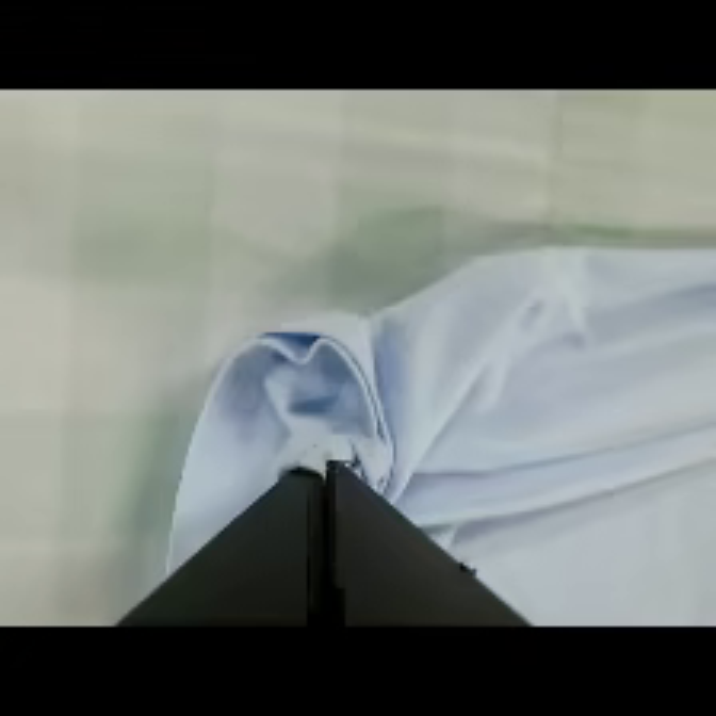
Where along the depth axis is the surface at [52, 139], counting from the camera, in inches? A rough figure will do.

Somewhere near 9in.

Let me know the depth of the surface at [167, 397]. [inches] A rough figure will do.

Depth: 9in.

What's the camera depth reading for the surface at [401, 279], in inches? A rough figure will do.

Somewhere near 10in.

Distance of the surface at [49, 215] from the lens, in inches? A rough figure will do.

About 9in.

